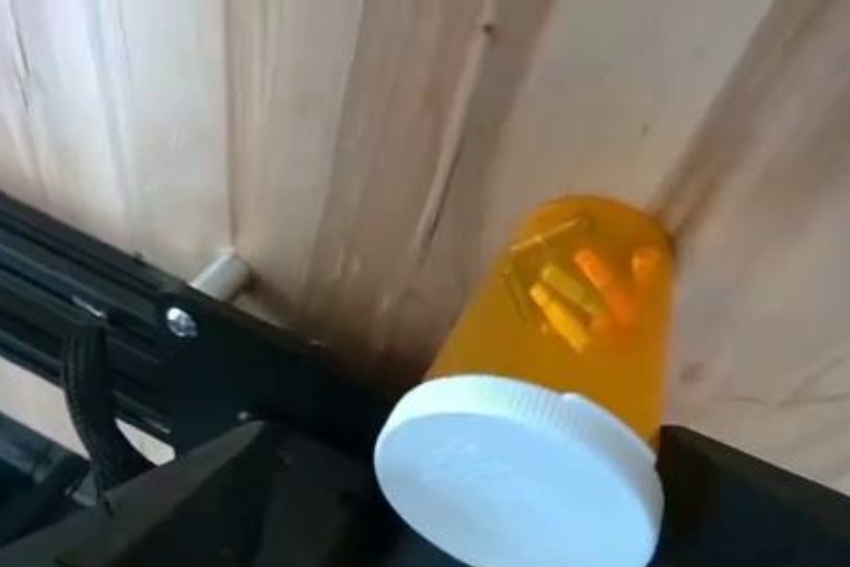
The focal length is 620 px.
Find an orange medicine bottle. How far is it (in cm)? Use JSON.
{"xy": [516, 459], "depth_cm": 9.1}
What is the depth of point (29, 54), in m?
0.17
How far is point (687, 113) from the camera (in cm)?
12.1
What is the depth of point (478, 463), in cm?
9.4
